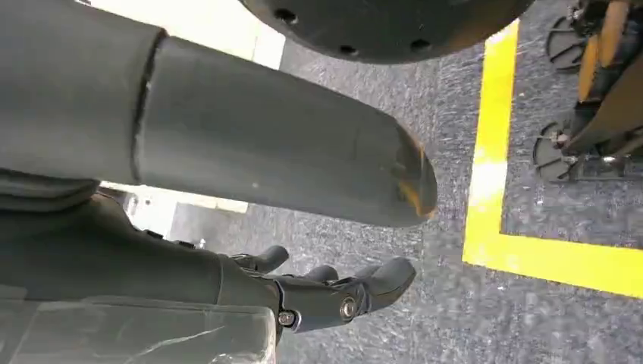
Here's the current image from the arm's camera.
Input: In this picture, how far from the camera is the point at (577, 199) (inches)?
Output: 18.0 in or so.
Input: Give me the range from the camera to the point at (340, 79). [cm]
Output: Maybe 98.3 cm.
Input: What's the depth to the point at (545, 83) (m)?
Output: 0.522 m or so.
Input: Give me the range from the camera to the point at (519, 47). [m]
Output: Approximately 0.567 m.
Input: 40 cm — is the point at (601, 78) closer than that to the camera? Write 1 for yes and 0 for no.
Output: 1
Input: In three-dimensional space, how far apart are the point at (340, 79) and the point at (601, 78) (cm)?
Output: I'd say 77.8 cm.
